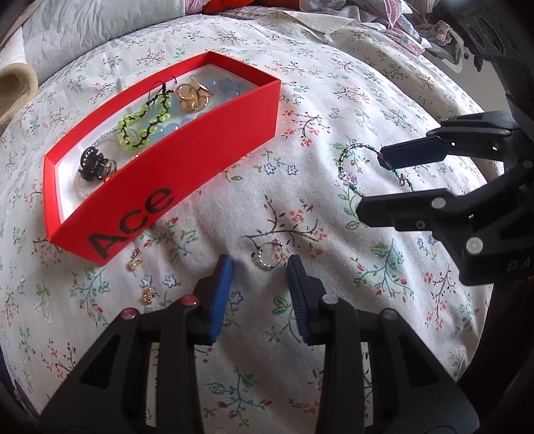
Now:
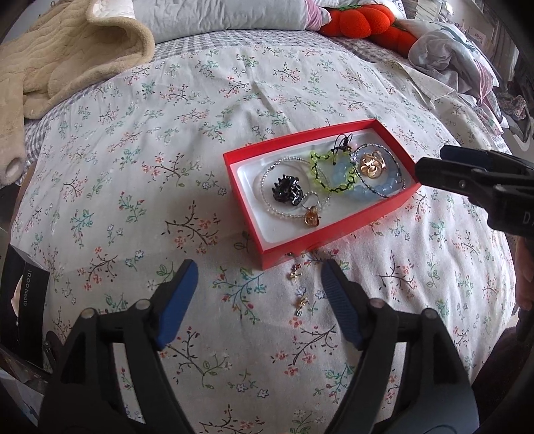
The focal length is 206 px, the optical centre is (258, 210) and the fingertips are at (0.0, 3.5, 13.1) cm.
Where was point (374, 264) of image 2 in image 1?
[233, 221]
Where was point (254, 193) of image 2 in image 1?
[74, 185]
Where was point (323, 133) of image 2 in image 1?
[140, 89]
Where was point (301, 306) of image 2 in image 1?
[147, 300]
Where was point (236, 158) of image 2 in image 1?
[58, 156]
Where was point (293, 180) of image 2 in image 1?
[95, 151]
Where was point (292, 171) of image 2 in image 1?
[107, 144]
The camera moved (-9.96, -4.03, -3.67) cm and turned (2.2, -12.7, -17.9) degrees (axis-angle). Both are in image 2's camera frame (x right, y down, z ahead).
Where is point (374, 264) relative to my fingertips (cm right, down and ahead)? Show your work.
Same point in image 1: (233, 221)
Lens distortion: too large to triangulate
Depth ≈ 17.0 cm
Right of the camera ≈ 11.2 cm
Down from the camera ≈ 5.2 cm
Offset = (right, down, depth) - fingertips = (11.2, 5.2, 17.0) - (0.0, 3.5, 13.1) = (11.2, 1.7, 3.9) cm
Is that point where the fingertips would close? no
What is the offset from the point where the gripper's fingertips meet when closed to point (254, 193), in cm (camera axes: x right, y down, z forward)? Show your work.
Same point in image 1: (74, 185)
Lens distortion: too large to triangulate
Depth ≈ 17.1 cm
Right of the camera = (x - centre x) × depth / focal length = (254 - 258) × 17.1 / 206 = -0.3 cm
Down from the camera = (y - centre y) × depth / focal length = (193 - 210) × 17.1 / 206 = -1.4 cm
Offset = (right, down, depth) - fingertips = (-0.3, -1.4, 17.1) - (0.0, 3.5, 13.1) = (-0.3, -4.9, 4.0) cm
Is that point where the fingertips would close? no
